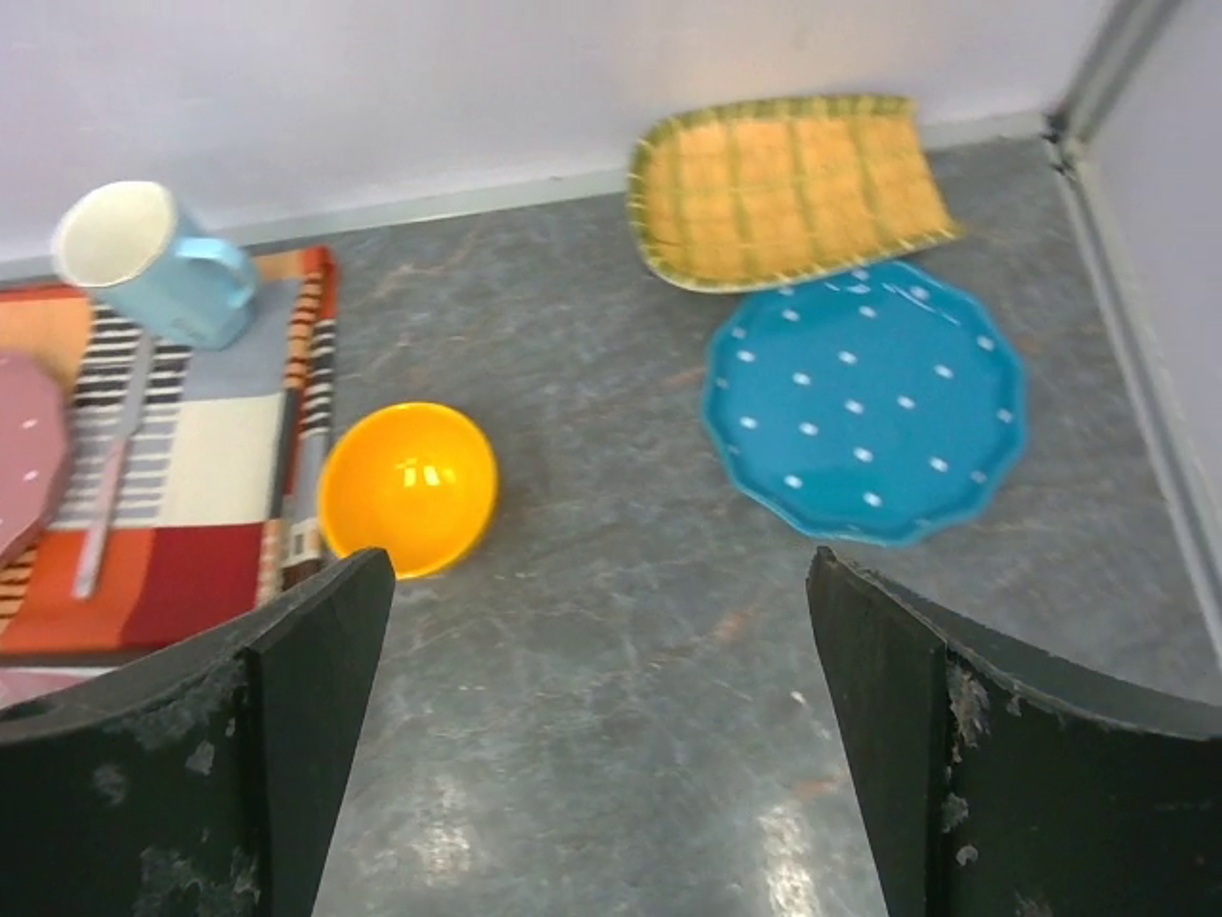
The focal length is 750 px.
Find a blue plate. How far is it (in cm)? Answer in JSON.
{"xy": [867, 415], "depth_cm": 47.7}
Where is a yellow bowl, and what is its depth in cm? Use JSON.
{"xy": [409, 476], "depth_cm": 48.6}
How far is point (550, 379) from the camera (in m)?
0.528
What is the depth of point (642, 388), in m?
0.516
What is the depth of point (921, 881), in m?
0.098
